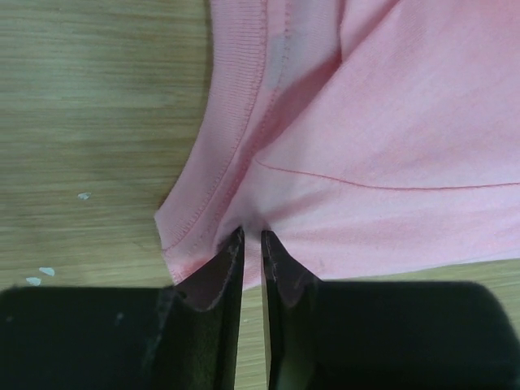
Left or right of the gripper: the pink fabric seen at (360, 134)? right
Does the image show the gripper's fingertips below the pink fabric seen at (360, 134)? yes
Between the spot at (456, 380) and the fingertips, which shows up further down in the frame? the spot at (456, 380)
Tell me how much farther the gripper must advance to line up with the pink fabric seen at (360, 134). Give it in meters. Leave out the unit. 0.016
